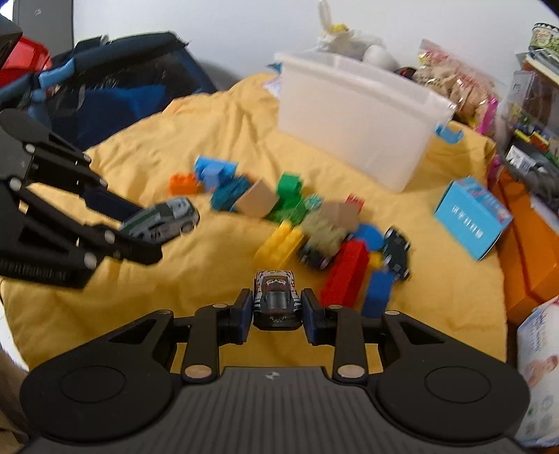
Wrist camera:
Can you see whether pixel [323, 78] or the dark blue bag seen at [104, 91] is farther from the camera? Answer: It would be the dark blue bag seen at [104, 91].
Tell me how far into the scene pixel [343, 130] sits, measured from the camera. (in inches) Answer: Around 13.3 inches.
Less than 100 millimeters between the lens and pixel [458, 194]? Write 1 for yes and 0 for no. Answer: 0
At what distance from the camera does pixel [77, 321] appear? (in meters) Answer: Pixel [77, 321] sits about 0.155 meters away.
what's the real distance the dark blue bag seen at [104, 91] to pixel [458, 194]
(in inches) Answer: About 32.5 inches, straight-line.
